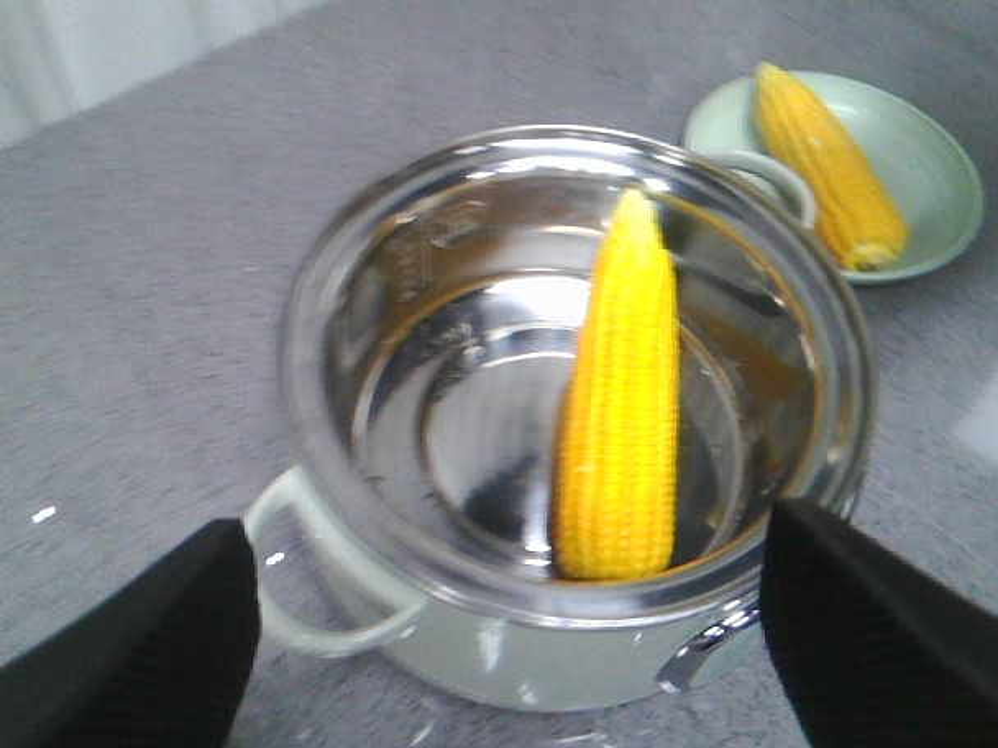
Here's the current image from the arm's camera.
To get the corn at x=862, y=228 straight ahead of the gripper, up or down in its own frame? It's down.
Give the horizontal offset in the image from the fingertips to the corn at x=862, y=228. Best guess: 22.0 cm right.
